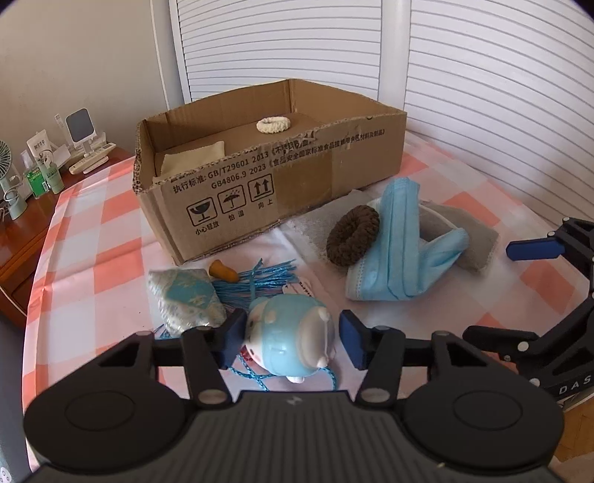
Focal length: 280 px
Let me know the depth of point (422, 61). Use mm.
I'd estimate 340 mm.
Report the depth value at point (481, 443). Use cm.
Approximately 3.6 cm.
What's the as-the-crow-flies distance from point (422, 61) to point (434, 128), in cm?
I get 12.2 cm.
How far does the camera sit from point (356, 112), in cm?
Point (356, 112) sits about 30.3 cm away.
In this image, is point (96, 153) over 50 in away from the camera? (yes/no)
no
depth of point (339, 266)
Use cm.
Roughly 21.0 cm from the viewpoint.
